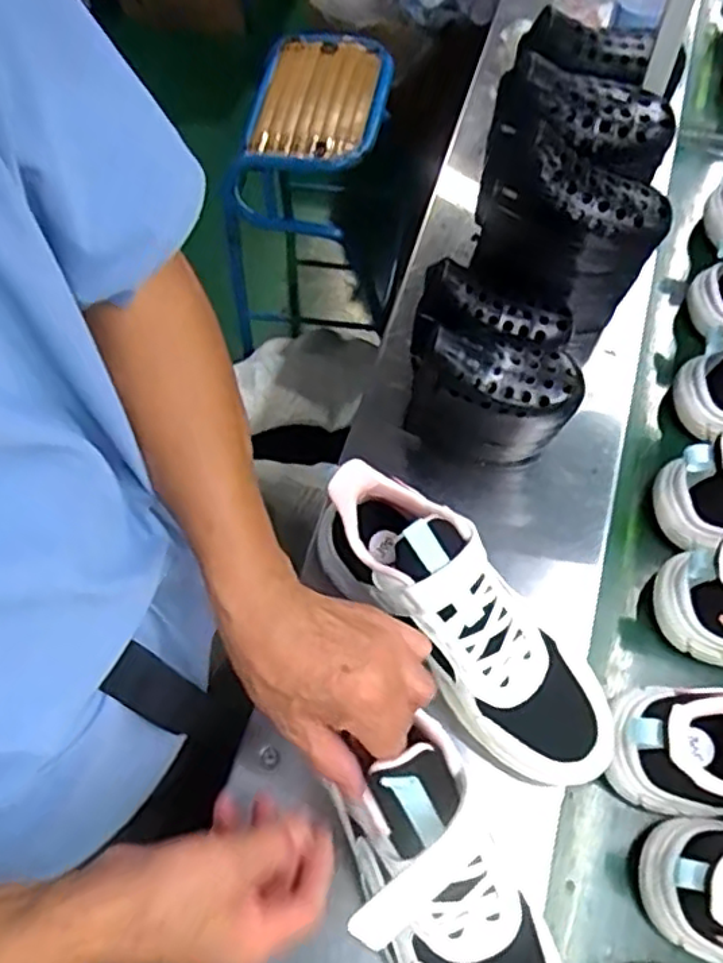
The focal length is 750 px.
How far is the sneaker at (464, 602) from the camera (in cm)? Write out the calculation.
Opposite edges: (333, 475), (600, 773)
Real size across the line of sight ≈ 28.6 cm
Apparent size = √((600 − 333)² + (773 − 475)²) = 400 px
Distance = focal length × real size / apparent size = 750 × 28.6 / 400 = 53.6 cm
